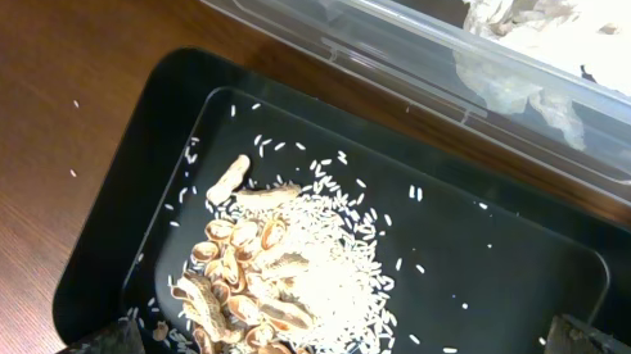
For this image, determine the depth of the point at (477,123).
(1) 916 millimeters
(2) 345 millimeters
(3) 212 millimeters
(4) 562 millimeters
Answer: 3
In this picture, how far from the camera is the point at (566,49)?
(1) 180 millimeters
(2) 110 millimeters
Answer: 1
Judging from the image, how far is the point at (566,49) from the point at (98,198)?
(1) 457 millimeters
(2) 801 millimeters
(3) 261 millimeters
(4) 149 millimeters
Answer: 3
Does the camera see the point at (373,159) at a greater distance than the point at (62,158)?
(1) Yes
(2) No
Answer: 2
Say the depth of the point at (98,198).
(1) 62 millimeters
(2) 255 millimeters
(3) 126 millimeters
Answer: 2
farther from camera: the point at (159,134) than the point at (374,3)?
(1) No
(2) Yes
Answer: 2
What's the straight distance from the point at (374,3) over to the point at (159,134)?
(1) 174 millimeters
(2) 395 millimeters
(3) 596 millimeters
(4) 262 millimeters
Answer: 1
